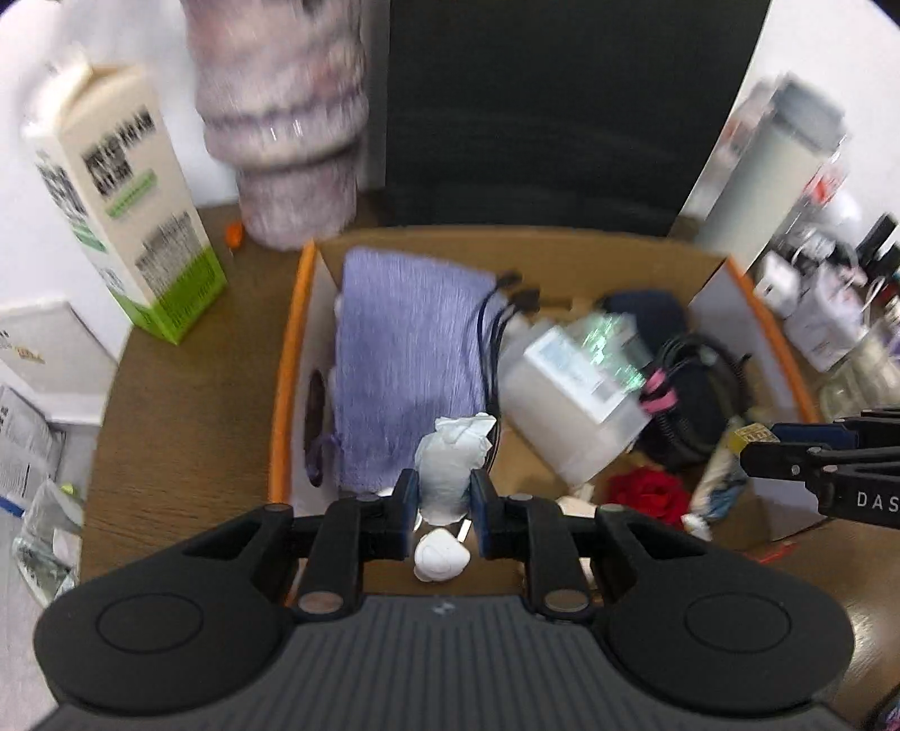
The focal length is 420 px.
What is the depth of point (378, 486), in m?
0.212
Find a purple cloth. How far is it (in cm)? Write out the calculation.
Position in the image: (408, 366)
Edges: (336, 367), (480, 379)
Size in pixels = sqrt((480 - 336)^2 + (379 - 367)^2) = 144 px
Physical size ≈ 8.0 cm
Distance from the camera = focal length * physical size / size in pixels = 420 * 8.0 / 144 = 23.3 cm
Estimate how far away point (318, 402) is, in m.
0.225
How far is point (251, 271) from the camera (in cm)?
32.2
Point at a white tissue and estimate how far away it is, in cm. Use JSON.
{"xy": [442, 556], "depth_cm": 21.0}
